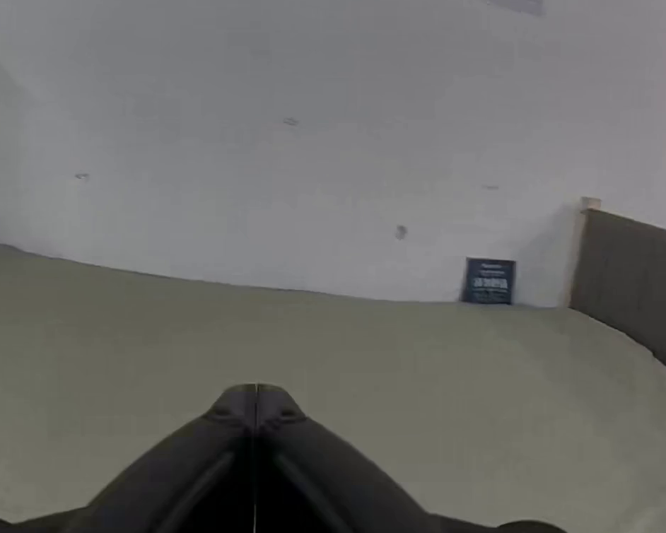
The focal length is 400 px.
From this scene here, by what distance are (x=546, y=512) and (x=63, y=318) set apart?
2.994 feet

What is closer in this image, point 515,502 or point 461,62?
point 515,502

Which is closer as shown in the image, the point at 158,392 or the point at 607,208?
the point at 158,392

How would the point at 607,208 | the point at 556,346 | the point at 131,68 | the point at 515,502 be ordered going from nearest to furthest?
1. the point at 515,502
2. the point at 556,346
3. the point at 131,68
4. the point at 607,208

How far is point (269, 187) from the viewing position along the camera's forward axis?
1.099 meters

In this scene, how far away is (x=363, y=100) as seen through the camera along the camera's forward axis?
1049 mm

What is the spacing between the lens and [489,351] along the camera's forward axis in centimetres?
85.2

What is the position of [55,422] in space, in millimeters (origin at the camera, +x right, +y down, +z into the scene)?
(-369, 233, 442)

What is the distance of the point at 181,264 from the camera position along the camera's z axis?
114.7 cm

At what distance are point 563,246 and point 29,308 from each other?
1.515 meters

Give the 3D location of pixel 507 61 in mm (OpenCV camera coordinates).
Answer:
(550, -584, 1040)

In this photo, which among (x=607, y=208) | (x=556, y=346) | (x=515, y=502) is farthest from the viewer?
(x=607, y=208)

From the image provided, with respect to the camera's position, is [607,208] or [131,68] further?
[607,208]

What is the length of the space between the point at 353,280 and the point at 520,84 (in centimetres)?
78.3

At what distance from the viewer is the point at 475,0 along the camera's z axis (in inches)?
38.67

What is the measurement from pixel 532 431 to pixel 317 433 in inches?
25.02

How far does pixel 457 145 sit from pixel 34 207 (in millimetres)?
1357

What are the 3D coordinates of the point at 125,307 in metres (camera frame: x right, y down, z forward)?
(-0.471, 0.105, 0.839)

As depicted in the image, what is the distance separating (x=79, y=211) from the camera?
1081 mm

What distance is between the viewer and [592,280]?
1054 mm

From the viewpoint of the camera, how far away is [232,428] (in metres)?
0.087

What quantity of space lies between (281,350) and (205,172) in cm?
58.6

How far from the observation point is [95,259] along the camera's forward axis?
1129 millimetres
